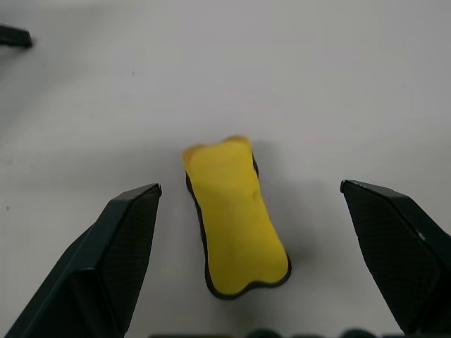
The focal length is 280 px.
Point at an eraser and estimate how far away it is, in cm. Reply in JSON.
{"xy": [233, 218], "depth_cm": 11.4}
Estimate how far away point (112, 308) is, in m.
0.064
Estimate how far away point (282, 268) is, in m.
0.108
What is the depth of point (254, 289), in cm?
11.5
